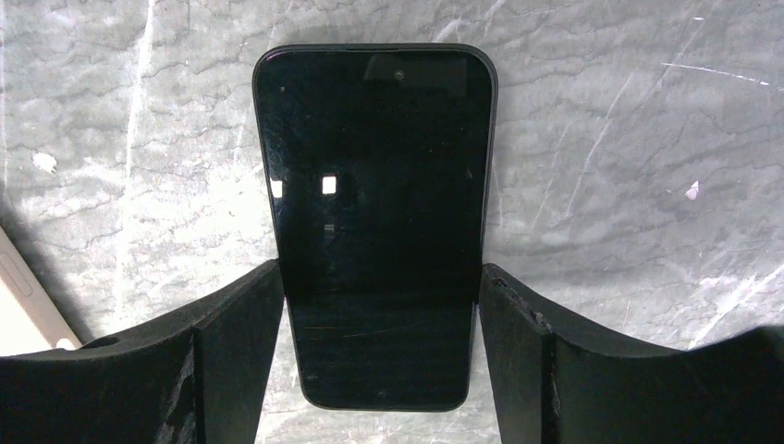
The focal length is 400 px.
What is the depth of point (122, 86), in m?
0.125
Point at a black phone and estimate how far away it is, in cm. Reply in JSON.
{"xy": [376, 111], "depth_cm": 12.0}
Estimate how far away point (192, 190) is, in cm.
13.9
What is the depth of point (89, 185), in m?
0.139
